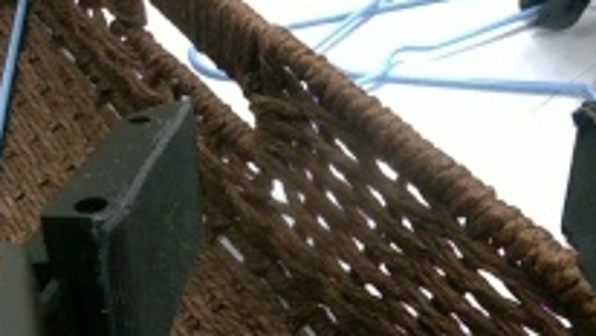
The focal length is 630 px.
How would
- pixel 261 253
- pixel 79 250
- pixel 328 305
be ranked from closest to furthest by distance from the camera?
pixel 79 250
pixel 328 305
pixel 261 253

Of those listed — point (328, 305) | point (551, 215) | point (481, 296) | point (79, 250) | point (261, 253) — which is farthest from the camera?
point (551, 215)

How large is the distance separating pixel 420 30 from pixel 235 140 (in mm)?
183

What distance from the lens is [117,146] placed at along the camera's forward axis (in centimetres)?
9.6

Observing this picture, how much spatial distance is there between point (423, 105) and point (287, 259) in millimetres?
139

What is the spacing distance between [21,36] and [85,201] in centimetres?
29.4

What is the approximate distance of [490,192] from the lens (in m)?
0.140

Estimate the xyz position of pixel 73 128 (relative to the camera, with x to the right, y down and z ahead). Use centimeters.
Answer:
(-10.4, -1.8, 30.4)

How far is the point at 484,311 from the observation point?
154mm

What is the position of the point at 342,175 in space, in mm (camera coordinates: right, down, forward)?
(13, 2, 182)

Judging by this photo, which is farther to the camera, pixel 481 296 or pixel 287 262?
pixel 287 262

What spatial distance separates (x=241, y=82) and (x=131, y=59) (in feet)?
0.270

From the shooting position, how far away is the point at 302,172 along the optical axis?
7.80 inches

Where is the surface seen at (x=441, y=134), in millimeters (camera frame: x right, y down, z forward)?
(73, -17, 314)

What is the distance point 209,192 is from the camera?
27.0 cm

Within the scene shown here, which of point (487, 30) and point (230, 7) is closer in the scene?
point (230, 7)

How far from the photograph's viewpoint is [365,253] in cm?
18.5

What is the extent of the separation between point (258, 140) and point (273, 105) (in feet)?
0.063

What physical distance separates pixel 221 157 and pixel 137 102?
0.073 meters

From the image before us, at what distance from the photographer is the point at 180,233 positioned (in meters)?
0.102

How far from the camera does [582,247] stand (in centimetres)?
10.7

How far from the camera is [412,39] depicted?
0.361 m

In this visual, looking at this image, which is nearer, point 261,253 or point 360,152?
point 360,152
